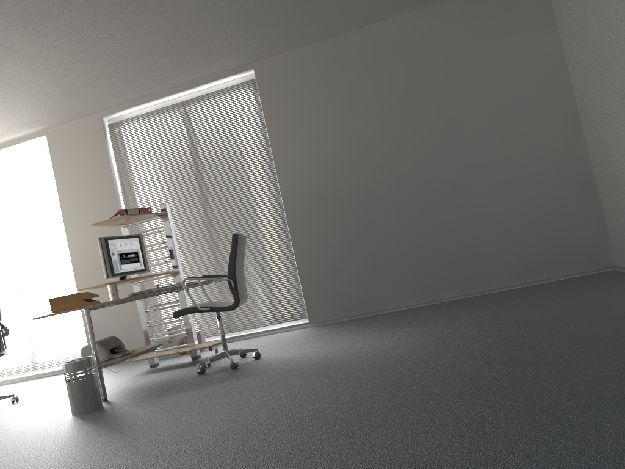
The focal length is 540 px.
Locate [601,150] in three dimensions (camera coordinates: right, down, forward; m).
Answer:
(2.56, -0.74, 4.80)

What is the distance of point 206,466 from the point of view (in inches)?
84.2

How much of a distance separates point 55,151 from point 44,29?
8.47 feet

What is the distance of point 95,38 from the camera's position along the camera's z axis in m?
4.70

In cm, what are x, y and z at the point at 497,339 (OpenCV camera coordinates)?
(111, 63, 326)

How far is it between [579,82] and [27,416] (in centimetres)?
549

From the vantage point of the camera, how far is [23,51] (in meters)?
4.66

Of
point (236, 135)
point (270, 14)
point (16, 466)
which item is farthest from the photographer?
point (236, 135)

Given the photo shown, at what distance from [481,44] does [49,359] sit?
635cm

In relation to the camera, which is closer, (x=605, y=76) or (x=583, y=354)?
(x=583, y=354)

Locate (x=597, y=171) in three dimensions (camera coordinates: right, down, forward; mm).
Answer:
(2666, -592, 5069)

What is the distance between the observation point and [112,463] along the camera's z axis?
2459 mm

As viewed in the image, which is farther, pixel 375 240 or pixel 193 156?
pixel 193 156

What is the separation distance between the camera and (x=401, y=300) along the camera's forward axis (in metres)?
5.65

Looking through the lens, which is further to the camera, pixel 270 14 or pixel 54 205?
pixel 54 205

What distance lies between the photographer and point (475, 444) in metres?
1.77

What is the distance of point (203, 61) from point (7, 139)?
2.93 meters

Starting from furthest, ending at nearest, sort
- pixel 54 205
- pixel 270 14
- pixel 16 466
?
pixel 54 205 > pixel 270 14 > pixel 16 466

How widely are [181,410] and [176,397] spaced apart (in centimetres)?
44

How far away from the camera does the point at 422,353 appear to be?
3.33m

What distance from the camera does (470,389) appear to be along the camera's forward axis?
238 centimetres

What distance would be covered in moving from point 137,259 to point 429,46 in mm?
3623

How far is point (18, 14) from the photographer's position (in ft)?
13.4
